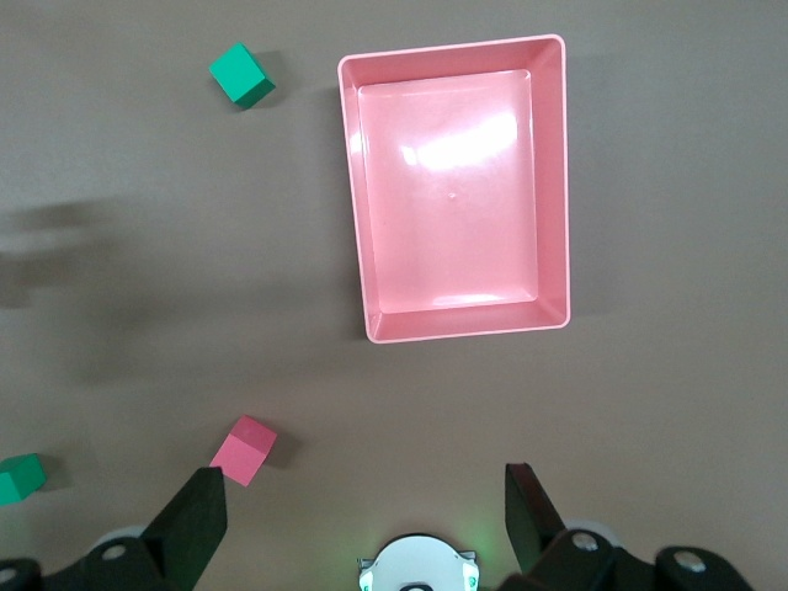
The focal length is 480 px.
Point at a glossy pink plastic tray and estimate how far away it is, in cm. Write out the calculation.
Position in the image: (553, 186)
Edges: (449, 46), (477, 334)
Size in pixels = sqrt((477 - 449)^2 + (334 - 46)^2) = 289 px
True size ≈ 32.5 cm
Depth = focal length * true size / size in pixels = 480 * 32.5 / 289 = 54.0 cm
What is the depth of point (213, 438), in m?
0.716
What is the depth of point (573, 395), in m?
0.689
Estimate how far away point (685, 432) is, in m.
0.699
